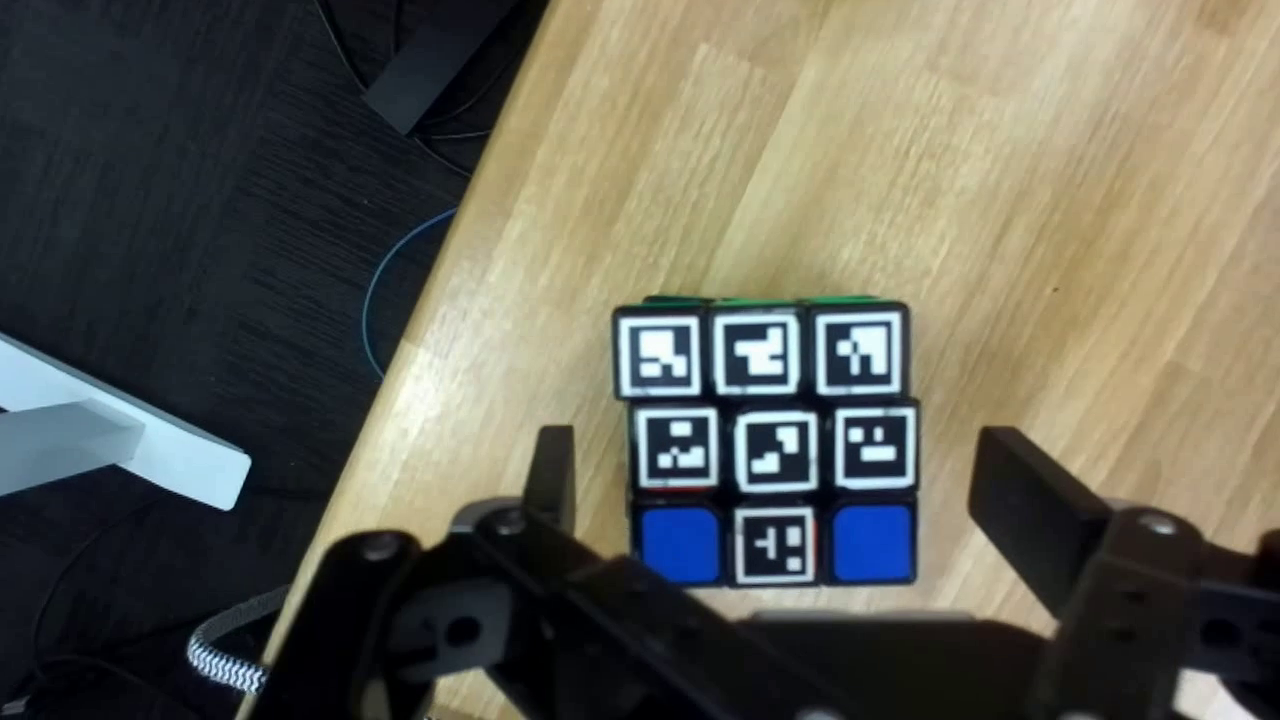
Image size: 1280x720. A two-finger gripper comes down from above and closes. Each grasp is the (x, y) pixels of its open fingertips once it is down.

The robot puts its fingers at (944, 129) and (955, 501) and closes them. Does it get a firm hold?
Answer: No

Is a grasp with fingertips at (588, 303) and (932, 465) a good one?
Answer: Yes

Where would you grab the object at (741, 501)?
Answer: [[582, 427], [929, 417]]

